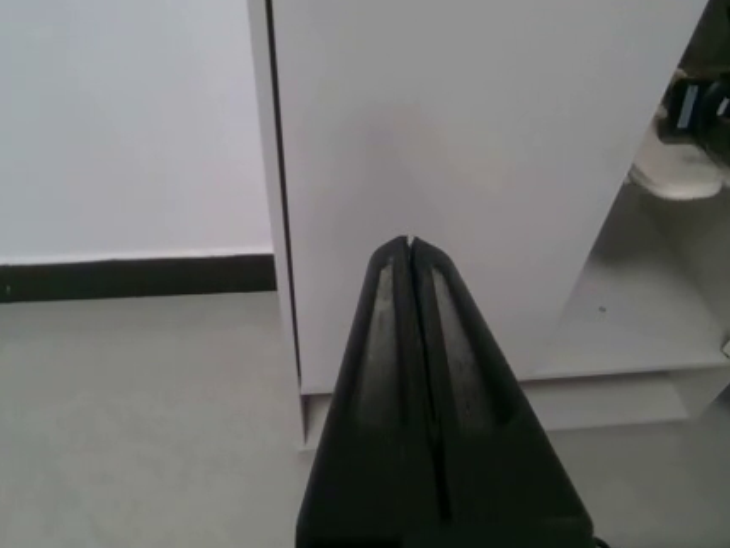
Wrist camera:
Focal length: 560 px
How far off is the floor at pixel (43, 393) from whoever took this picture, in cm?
60.1 cm
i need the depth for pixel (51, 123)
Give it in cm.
52.8 cm
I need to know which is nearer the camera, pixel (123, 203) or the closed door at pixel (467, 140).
The closed door at pixel (467, 140)
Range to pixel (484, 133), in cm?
30.3 cm
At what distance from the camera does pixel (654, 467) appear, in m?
0.589 m
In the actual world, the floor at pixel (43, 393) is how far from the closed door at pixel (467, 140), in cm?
54.7 cm
